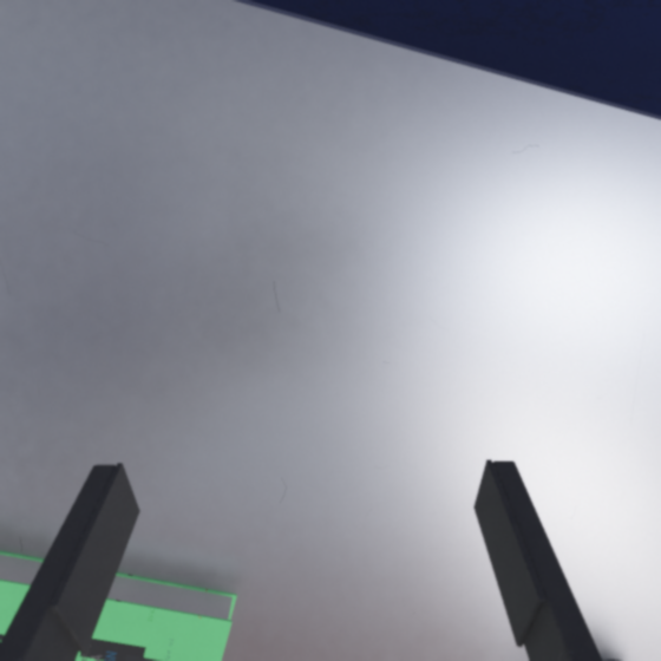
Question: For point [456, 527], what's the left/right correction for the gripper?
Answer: 74 millimeters right

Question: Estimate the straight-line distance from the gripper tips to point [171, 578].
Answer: 188 millimeters

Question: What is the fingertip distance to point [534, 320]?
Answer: 150 millimeters

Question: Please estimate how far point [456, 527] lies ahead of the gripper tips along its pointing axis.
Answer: 76 millimeters

